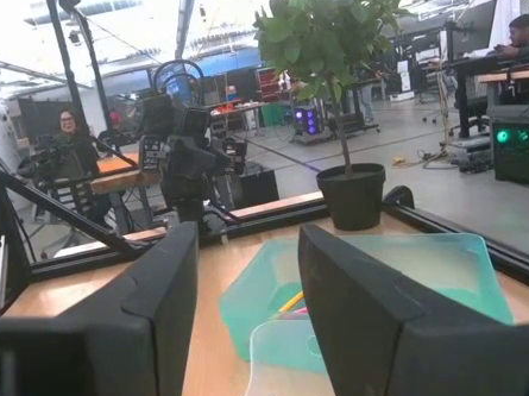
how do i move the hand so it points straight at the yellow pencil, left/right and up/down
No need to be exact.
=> 4 inches right, 10 inches down
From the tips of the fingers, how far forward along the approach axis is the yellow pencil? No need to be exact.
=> 12 inches
